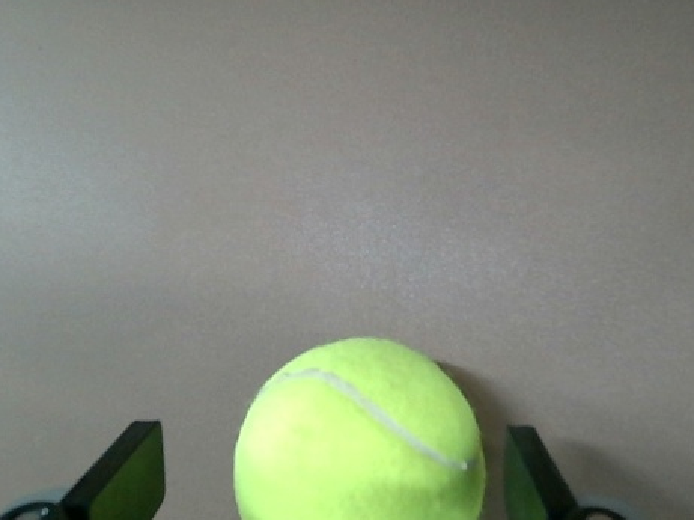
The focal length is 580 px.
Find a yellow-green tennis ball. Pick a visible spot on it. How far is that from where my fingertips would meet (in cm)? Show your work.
Where the fingertips would meet: pixel (338, 439), depth ≈ 16.4 cm
Yellow-green tennis ball: pixel (359, 464), depth ≈ 14.3 cm
Ahead = object depth − fingertip depth = 14.3 − 16.4 = -2.1 cm
Right of the fingertips ≈ 0.6 cm
Down from the fingertips ≈ -0.1 cm
Distance = √(ahead² + right² + down²) = √((-2.1)² + 0.6² + (-0.1)²) = 2.2 cm
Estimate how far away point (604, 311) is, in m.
0.170
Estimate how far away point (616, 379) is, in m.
0.165
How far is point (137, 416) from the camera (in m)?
0.211
